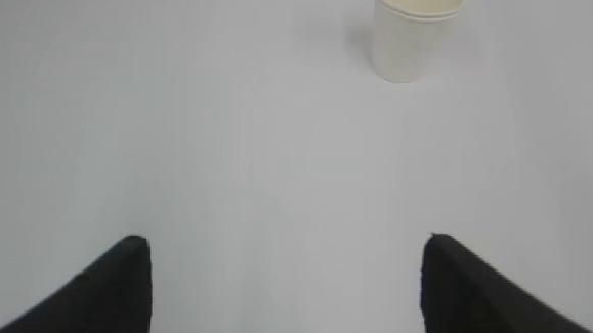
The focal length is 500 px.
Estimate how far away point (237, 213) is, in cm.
38.6
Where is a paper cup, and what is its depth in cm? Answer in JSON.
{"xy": [417, 2], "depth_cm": 47.7}
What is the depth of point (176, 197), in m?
0.393
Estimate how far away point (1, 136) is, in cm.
42.1
